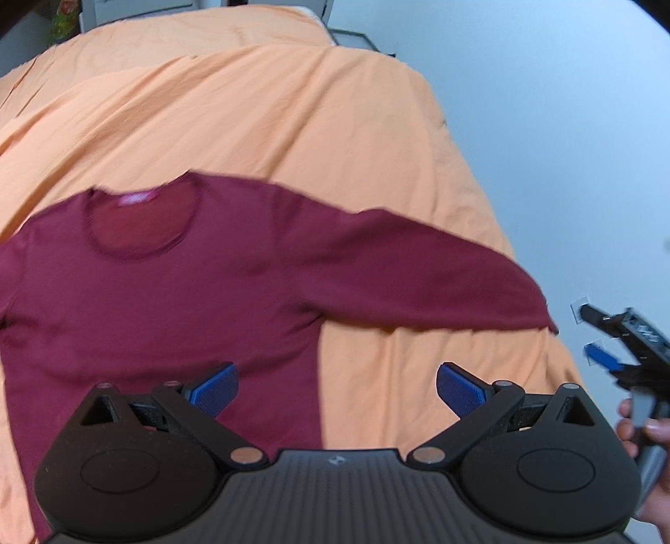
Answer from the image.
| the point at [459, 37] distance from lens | 1.205 m |
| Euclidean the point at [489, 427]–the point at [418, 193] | 0.402 m |
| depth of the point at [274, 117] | 0.433 m |
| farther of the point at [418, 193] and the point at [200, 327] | The point at [418, 193] |
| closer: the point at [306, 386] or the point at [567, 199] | The point at [306, 386] |
